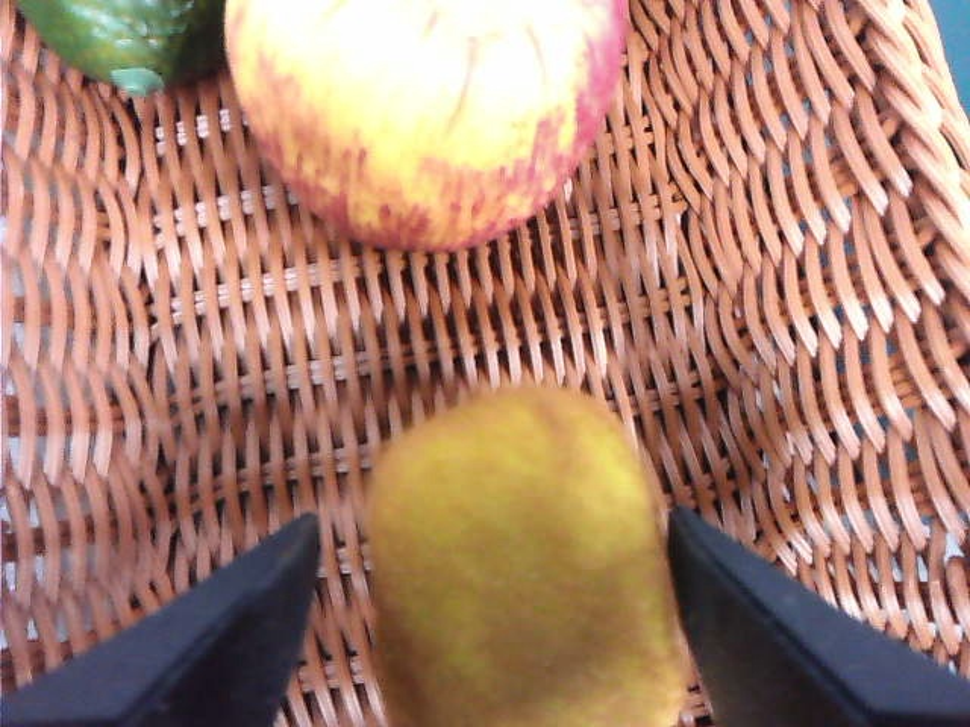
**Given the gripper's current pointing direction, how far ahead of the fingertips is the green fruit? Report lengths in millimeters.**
43

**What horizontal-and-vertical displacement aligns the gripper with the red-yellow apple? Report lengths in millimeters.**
left by 12 / up by 71

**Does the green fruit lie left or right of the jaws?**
left

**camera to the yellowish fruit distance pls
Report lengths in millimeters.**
105

